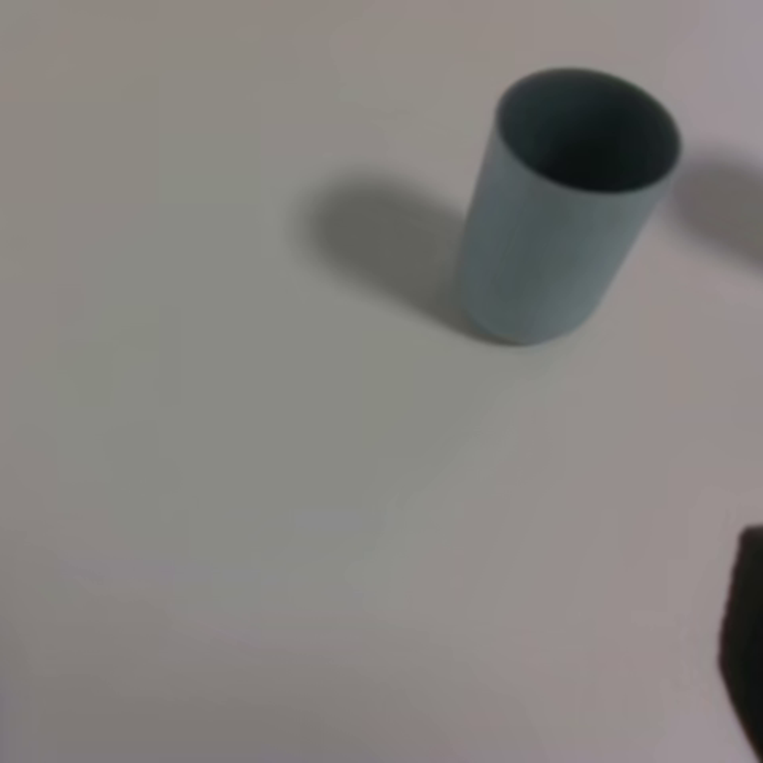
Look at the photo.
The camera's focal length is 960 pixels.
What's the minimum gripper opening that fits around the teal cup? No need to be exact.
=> roughly 6 cm
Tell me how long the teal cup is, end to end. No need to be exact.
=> roughly 10 cm
